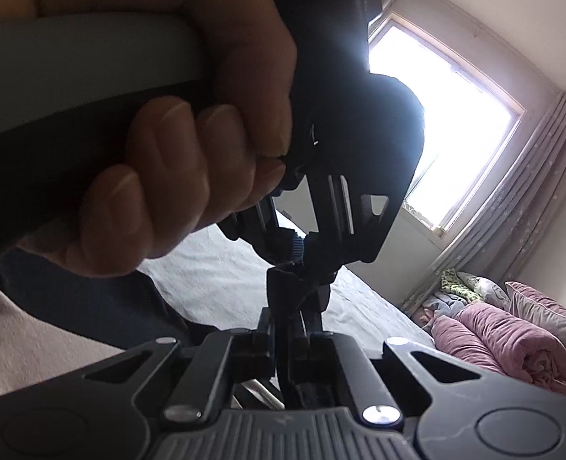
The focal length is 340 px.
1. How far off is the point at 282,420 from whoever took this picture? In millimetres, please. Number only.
53
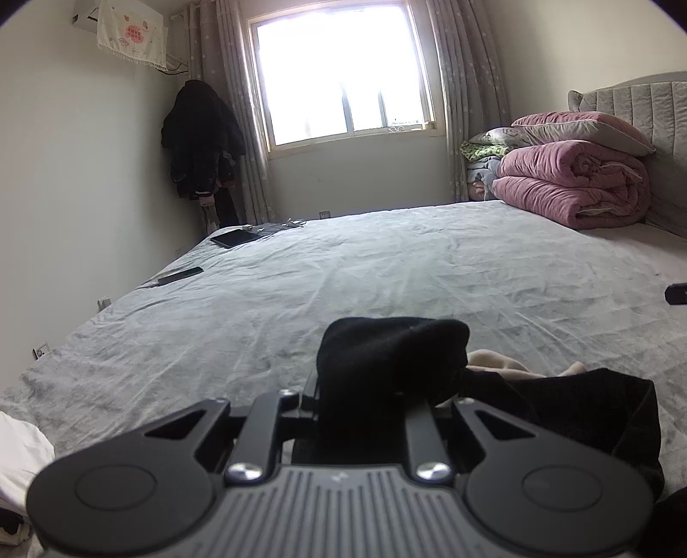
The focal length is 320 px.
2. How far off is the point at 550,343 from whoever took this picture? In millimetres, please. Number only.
361
